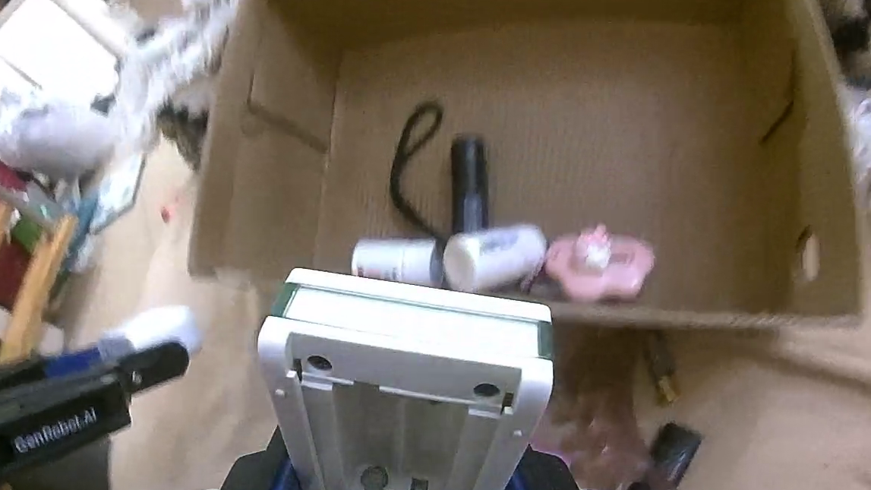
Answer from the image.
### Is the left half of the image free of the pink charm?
yes

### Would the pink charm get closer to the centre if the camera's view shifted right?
yes

